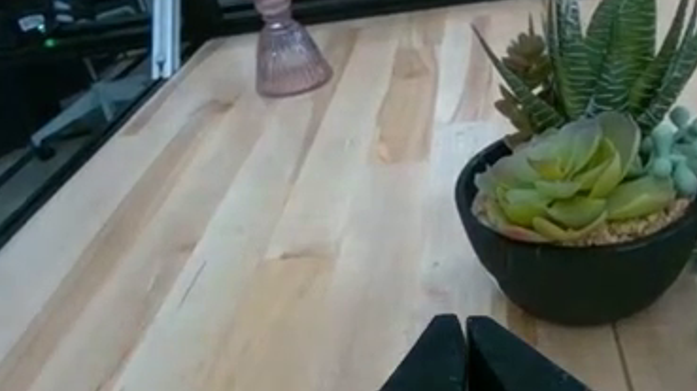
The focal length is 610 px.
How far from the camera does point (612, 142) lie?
0.723 ft

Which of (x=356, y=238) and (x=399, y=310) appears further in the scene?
(x=356, y=238)

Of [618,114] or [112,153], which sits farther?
[112,153]

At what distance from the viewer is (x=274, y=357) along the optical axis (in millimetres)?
277

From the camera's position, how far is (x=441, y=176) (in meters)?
0.379

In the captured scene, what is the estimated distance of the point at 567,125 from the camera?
23.5cm

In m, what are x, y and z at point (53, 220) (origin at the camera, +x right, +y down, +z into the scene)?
(-0.196, 0.017, 0.434)

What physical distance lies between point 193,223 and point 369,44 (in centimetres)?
29.3

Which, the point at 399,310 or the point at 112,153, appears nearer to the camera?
the point at 399,310

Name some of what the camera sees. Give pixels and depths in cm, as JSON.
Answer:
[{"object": "worktop", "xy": [250, 231], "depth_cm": 37.2}, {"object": "plant", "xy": [599, 191], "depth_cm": 21.2}]

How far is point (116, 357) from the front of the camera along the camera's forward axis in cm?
30.1

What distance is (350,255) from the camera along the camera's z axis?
0.331m

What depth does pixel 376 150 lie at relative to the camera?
1.396 feet

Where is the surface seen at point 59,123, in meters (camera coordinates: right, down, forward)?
(-1.209, -0.296, 2.772)

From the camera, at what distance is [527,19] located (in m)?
0.586

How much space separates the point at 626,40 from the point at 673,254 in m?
0.089

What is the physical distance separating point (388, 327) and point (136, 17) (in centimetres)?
61.8

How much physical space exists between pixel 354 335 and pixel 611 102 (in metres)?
0.149
